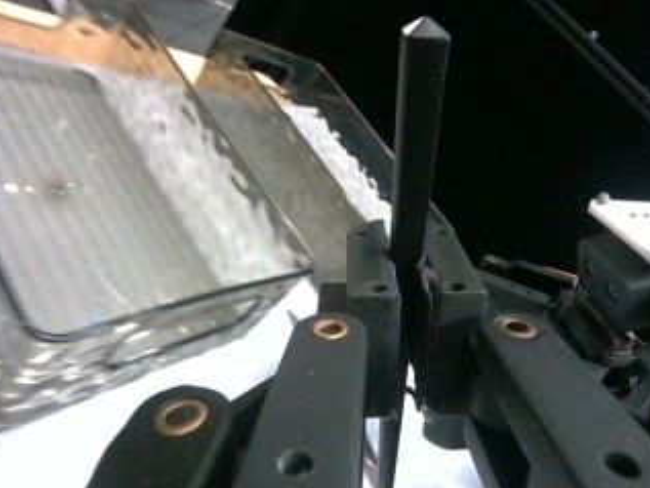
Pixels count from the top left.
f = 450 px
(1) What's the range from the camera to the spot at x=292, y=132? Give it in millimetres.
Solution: 374 millimetres
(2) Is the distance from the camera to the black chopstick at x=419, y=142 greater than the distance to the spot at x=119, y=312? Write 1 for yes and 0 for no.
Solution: 0
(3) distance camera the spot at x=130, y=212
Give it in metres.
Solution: 0.307 metres
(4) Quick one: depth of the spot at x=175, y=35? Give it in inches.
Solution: 77.8 inches
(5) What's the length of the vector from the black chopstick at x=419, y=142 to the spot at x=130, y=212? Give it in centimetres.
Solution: 27.2 centimetres
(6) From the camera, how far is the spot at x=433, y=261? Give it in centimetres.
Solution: 8.5 centimetres
